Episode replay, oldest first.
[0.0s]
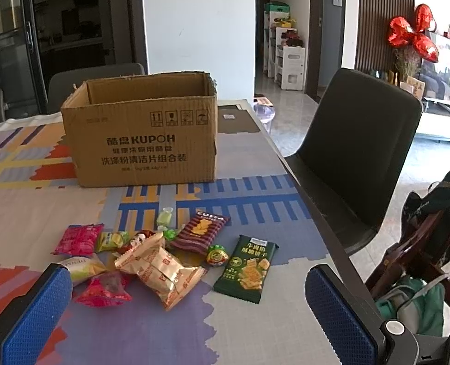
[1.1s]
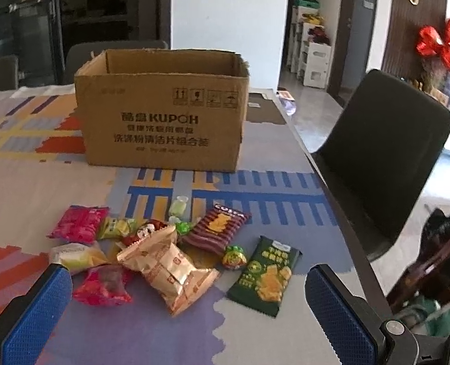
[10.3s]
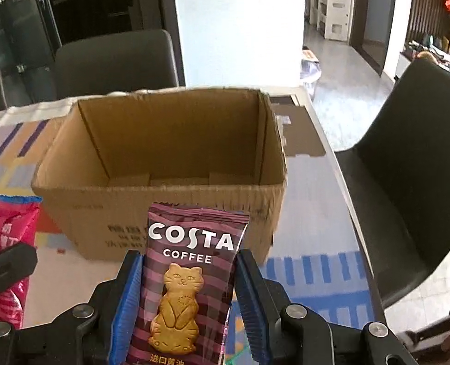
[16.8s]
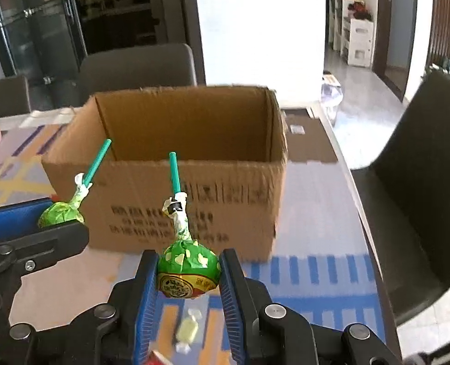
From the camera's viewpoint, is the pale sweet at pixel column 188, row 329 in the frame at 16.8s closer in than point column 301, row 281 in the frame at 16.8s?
Yes
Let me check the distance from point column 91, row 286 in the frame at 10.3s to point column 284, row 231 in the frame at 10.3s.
Roughly 25.4 cm
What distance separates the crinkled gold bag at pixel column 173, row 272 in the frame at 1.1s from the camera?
Roughly 23.6 cm
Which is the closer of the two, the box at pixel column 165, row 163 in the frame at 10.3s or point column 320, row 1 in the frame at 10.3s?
The box at pixel column 165, row 163 in the frame at 10.3s
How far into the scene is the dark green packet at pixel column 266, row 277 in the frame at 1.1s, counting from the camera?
Roughly 27.1 cm
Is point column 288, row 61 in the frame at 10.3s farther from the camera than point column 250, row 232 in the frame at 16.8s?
Yes
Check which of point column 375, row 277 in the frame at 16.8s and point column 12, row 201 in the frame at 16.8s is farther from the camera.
Point column 12, row 201 in the frame at 16.8s
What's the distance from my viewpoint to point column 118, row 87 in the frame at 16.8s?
Roughly 76.2 cm
